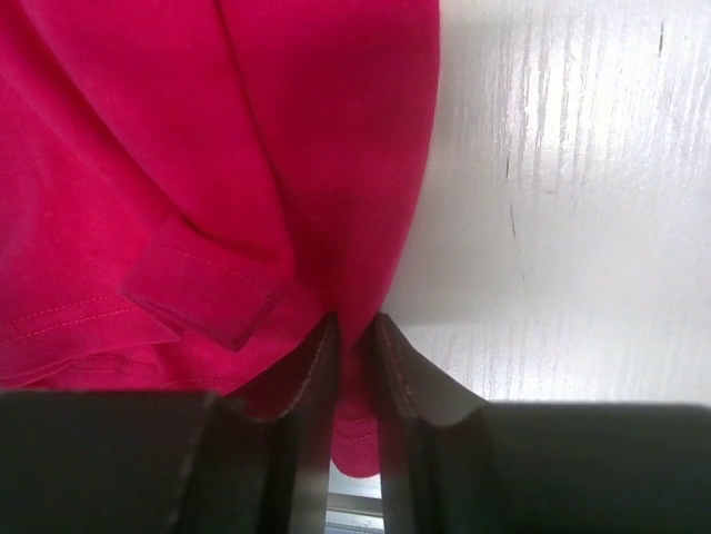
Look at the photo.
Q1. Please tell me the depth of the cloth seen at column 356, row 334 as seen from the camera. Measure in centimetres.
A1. Close to 14.4 cm.

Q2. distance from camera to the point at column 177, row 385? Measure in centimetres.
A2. About 16.9 cm from the camera.

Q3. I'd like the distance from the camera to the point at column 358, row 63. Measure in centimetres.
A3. I'd say 11.9 cm.

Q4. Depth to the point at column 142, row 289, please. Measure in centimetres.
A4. 11.3 cm or so.

